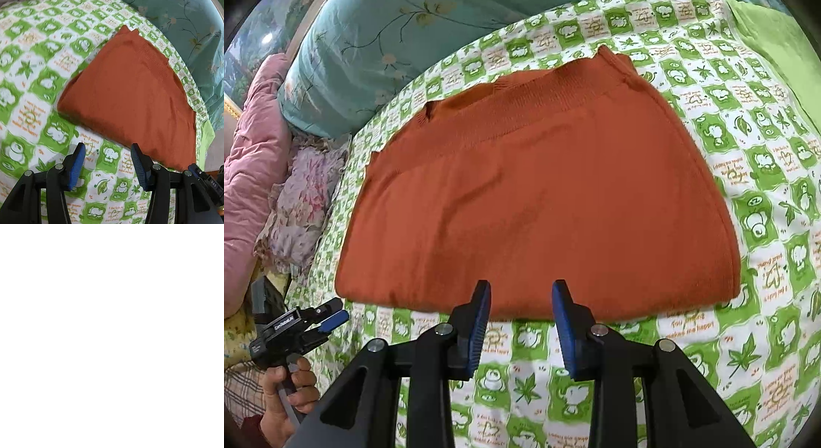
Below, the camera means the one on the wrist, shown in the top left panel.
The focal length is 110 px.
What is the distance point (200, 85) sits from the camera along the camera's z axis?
1.406 ft

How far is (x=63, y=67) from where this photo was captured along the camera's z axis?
0.139m

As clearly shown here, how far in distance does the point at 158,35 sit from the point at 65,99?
386 mm

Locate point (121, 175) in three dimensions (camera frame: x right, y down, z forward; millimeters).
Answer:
(16, 101, 157)

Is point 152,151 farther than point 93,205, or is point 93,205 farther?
point 152,151

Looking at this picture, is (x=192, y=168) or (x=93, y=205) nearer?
(x=93, y=205)

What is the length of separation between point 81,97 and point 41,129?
62mm

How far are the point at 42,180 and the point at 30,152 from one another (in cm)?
4.9

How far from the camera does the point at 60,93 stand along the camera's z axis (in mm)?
130

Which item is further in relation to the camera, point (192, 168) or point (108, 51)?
point (192, 168)

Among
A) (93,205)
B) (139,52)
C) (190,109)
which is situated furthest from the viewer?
(190,109)

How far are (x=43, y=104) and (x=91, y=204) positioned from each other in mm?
148

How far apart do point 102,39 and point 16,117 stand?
8.24 inches

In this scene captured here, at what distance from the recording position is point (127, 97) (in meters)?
0.181

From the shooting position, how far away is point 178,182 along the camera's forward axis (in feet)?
0.198

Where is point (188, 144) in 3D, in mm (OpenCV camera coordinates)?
(295, 120, 339)

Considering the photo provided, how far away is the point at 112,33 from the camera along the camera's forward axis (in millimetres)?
223

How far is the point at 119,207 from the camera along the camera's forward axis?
0.136 meters

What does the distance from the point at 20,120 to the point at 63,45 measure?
130mm

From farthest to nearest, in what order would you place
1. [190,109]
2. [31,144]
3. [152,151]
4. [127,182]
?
[190,109]
[152,151]
[127,182]
[31,144]

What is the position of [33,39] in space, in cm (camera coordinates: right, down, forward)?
(-11.9, -11.5, 11.2)

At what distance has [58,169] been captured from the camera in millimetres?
66
